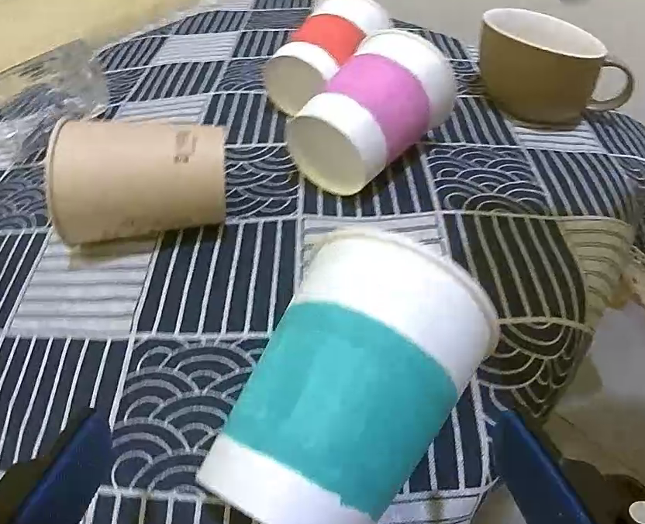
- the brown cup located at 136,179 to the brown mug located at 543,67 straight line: 274mm
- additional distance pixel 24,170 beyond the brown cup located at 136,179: 88mm
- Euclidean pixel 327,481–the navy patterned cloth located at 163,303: 136mm
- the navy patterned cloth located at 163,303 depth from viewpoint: 220mm
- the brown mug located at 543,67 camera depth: 292mm
